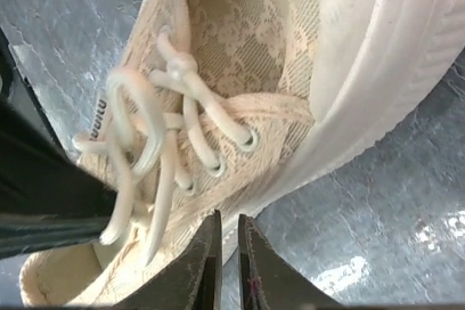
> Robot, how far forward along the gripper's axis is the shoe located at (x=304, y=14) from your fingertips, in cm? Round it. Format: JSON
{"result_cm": 2}
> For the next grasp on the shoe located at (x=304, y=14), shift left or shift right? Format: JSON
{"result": "right"}
